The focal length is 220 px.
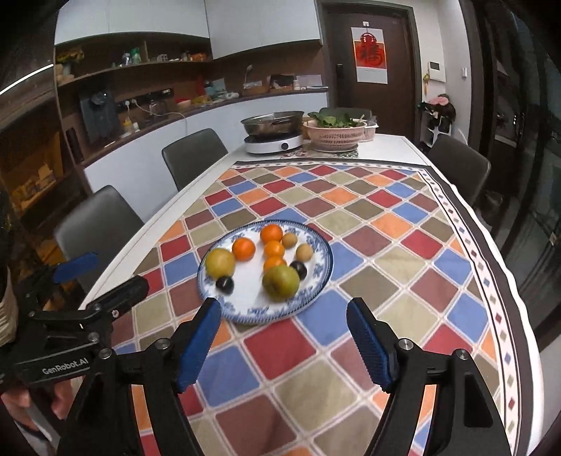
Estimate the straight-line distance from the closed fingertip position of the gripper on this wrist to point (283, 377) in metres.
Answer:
0.140

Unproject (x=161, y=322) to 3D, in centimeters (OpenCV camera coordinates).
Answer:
(-18.9, 12.4, 27.9)

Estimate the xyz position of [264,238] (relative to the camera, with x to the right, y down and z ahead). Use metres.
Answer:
(-0.033, -0.005, 0.368)

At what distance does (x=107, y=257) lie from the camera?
0.654 metres

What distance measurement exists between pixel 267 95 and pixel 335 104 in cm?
69.2

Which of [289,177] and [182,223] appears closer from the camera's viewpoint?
[182,223]

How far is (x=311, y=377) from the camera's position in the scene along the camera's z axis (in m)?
0.205

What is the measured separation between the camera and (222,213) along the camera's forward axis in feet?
1.634

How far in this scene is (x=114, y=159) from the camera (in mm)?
762

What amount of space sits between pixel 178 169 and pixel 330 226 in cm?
75.1

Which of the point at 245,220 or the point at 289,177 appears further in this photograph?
the point at 289,177

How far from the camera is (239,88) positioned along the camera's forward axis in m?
1.827

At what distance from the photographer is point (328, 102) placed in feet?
5.272

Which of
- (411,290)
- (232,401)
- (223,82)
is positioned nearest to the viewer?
(232,401)

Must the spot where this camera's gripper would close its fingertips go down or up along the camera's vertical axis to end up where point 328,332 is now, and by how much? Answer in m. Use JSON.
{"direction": "down", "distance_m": 0.075}

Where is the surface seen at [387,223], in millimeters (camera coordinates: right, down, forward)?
(206, -37, 395)

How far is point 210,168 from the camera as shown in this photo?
796 mm

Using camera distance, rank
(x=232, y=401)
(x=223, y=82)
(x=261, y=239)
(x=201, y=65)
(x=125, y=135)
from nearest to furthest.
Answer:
(x=232, y=401) → (x=261, y=239) → (x=125, y=135) → (x=201, y=65) → (x=223, y=82)

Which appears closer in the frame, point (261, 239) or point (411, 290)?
point (411, 290)

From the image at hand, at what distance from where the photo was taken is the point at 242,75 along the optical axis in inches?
67.99

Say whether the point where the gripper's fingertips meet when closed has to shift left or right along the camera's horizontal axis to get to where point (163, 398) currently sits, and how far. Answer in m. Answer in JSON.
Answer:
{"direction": "left", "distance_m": 0.040}

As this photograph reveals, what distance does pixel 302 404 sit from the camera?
181mm

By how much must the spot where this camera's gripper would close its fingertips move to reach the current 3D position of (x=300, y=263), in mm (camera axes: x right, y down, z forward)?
(23, -6, 179)

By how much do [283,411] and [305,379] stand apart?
0.046m

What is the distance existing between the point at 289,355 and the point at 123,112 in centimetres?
174.0

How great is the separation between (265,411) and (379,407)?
0.122m

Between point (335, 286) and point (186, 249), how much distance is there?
0.982ft
